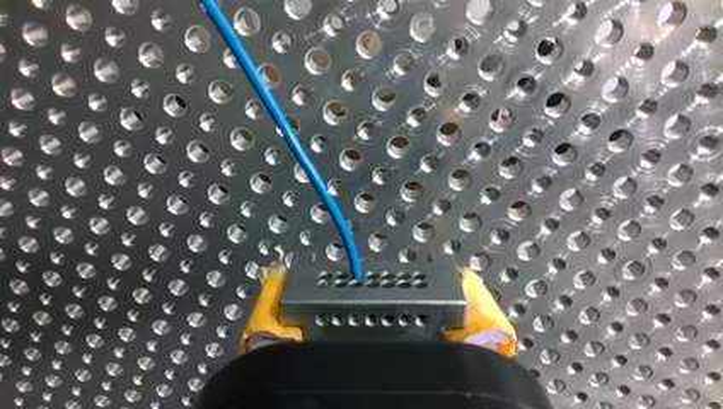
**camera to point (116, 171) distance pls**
0.223 m

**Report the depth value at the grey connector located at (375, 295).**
0.115 m

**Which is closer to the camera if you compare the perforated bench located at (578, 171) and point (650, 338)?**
the perforated bench located at (578, 171)

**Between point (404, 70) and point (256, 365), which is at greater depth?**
point (404, 70)

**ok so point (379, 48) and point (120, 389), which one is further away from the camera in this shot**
point (120, 389)

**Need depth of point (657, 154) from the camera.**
0.197 m

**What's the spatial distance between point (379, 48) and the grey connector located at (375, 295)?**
0.107 m

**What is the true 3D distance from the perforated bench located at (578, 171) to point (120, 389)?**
0.259 m

